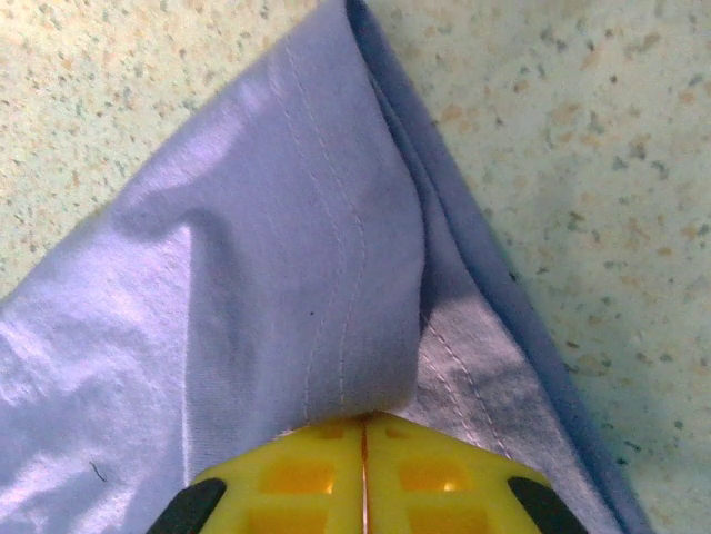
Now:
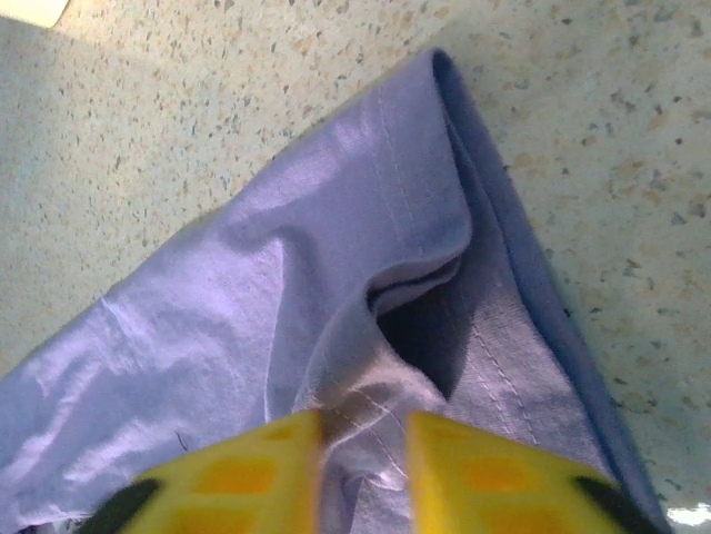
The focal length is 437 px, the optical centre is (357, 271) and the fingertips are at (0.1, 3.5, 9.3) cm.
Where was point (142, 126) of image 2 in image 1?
[15, 109]
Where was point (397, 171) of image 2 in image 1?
[317, 133]
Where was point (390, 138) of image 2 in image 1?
[305, 95]
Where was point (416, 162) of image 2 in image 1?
[338, 120]
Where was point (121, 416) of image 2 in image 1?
[22, 453]
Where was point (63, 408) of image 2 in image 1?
out of view
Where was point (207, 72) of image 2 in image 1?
[87, 40]
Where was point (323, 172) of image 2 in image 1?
[231, 143]
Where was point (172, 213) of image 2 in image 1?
[63, 209]
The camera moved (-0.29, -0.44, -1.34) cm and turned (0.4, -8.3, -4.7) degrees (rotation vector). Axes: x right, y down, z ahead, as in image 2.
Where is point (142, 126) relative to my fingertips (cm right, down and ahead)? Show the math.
Same point in image 1: (15, 109)
Lens distortion: small
Without the rotation = (15, 109) rotated by (-0.4, 8.3, 4.7) degrees = (120, 105)
Parallax in x = 120 - 142 = -22 px
Pixels from centre = 120 - 357 = -237 px
Depth = (focal length · move right - pixels from centre · move ahead) / parallax = (437 · (-0.29) - (-237) · (-1.34)) / (-22) = (-126.73 - 317.58) / (-22) = -444.31 / (-22) = 20.2 cm
Right of the camera = (x - centre x) · depth / focal length = (142 - 357) · 20.2 / 437 = -9.9 cm
Down from the camera = (y - centre y) · depth / focal length = (126 - 271) · 20.2 / 437 = -6.7 cm
Offset = (right, down, depth) - fingertips = (-9.9, -6.7, 20.2) - (0.1, 3.5, 9.3) = (-10.0, -10.2, 10.9) cm
Is that point where the fingertips would close? no
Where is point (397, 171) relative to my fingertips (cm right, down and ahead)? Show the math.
Same point in image 1: (317, 133)
Lens distortion: small
Without the rotation = (317, 133) rotated by (-0.4, 8.3, 4.7) degrees = (392, 136)
Parallax in y = 136 - 171 = -35 px
Pixels from centre = 136 - 271 = -135 px
Depth = (focal length · move down - pixels from centre · move ahead) / parallax = (437 · (-0.44) - (-135) · (-1.34)) / (-35) = (-192.28 - 180.9) / (-35) = -373.18 / (-35) = 10.7 cm
Right of the camera = (x - centre x) · depth / focal length = (397 - 357) · 10.7 / 437 = 1.0 cm
Down from the camera = (y - centre y) · depth / focal length = (171 - 271) · 10.7 / 437 = -2.4 cm
Offset = (right, down, depth) - fingertips = (1.0, -2.4, 10.7) - (0.1, 3.5, 9.3) = (0.9, -5.9, 1.4) cm
Is that point where the fingertips would close? no
